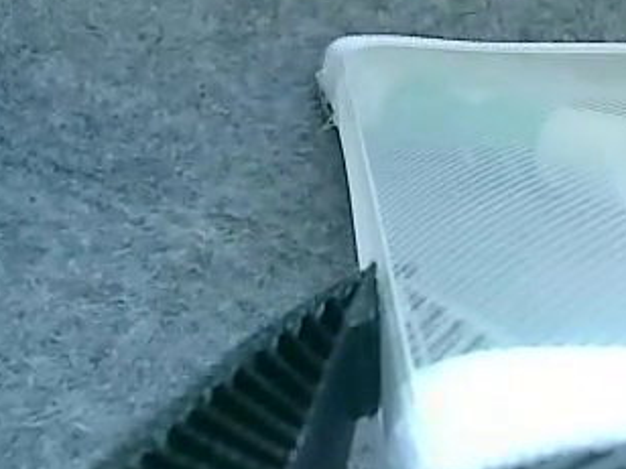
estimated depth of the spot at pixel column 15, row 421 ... 0.253 m
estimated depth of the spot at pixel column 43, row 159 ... 0.273 m
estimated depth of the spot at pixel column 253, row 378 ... 0.112 m
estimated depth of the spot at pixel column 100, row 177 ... 0.273 m
